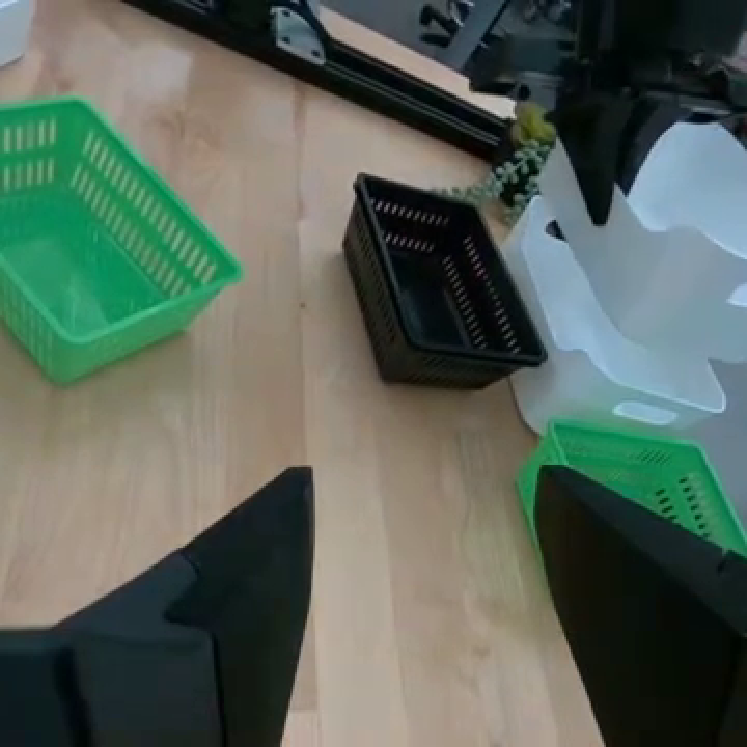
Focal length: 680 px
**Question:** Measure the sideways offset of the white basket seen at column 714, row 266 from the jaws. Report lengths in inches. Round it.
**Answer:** Roughly 7 inches right for the white basket seen at column 714, row 266.

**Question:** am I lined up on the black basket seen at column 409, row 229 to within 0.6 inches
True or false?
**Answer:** False

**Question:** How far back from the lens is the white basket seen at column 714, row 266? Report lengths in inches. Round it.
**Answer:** Roughly 15 inches.

